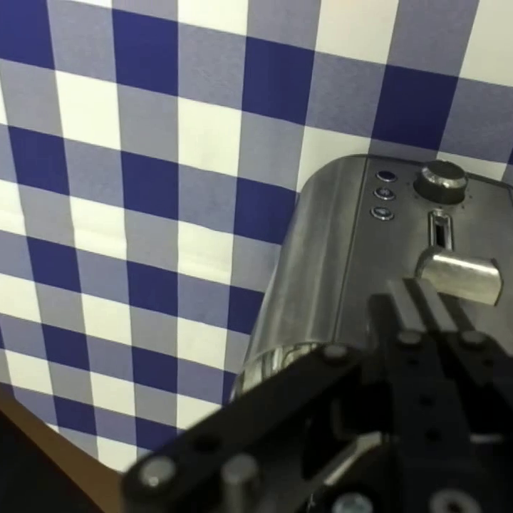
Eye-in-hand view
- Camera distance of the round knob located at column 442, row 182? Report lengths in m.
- 0.262m from the camera.
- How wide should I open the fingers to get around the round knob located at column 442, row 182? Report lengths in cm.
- About 2.5cm across.
